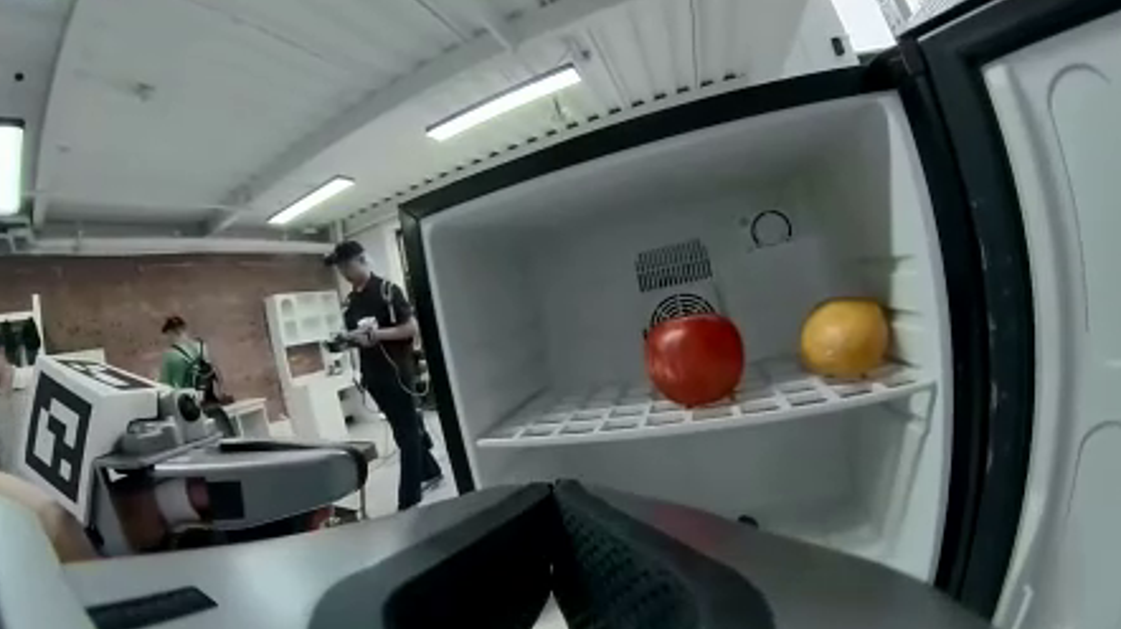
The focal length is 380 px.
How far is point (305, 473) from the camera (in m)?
0.149
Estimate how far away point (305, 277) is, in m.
4.299
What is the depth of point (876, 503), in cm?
28.9
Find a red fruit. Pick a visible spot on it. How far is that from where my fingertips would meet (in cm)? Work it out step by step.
Where the fingertips would meet: at (530, 472), depth ≈ 10.7 cm
Red fruit: at (696, 358), depth ≈ 26.9 cm
Ahead = object depth - fingertip depth = 26.9 - 10.7 = 16.2 cm
Right of the fingertips ≈ 11.1 cm
Down from the fingertips ≈ -0.4 cm
Distance = √(ahead² + right² + down²) = √(16.2² + 11.1² + (-0.4)²) = 19.6 cm
